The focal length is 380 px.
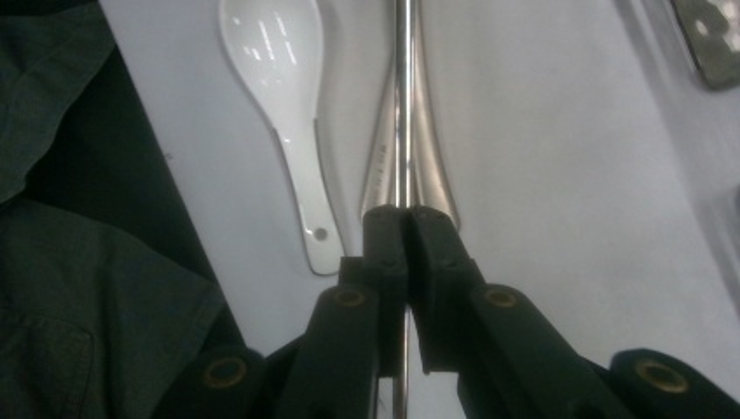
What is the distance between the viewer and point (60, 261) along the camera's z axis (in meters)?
0.221

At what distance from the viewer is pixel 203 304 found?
219mm

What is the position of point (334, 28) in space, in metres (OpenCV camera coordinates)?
(-0.017, -0.085, 0.179)

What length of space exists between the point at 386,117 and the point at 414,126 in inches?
0.54

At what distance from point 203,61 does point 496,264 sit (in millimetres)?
168

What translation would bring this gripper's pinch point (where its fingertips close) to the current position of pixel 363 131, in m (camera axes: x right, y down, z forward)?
(-0.011, -0.043, 0.066)

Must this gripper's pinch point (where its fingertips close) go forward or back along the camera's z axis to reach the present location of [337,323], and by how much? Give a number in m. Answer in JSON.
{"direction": "back", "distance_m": 0.054}

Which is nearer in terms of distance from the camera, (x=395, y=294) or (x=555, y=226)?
(x=395, y=294)

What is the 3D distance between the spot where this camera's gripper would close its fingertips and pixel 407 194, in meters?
0.064

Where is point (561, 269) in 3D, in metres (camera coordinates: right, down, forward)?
(0.092, 0.029, 0.182)

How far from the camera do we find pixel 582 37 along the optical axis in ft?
0.603

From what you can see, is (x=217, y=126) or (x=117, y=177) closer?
(x=217, y=126)

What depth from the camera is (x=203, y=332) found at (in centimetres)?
21.8

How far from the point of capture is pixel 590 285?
183 millimetres

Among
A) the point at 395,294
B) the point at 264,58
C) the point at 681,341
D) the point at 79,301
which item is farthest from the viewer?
the point at 79,301

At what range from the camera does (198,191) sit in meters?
0.175

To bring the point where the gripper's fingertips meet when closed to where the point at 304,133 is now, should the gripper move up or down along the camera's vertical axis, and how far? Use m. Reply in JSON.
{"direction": "up", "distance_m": 0.040}

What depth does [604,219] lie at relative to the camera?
18.3 cm

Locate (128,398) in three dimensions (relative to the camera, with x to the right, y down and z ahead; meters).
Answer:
(-0.144, 0.113, 0.225)

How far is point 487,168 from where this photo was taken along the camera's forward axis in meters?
0.181

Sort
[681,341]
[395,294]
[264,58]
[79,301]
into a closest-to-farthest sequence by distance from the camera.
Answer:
[395,294] < [264,58] < [681,341] < [79,301]

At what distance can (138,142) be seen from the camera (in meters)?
0.225

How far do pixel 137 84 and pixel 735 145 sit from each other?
0.951 ft

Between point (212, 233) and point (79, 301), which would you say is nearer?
point (212, 233)

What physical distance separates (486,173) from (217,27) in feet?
0.473

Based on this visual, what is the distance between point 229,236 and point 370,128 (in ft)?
0.271

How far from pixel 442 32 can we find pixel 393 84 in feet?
0.116
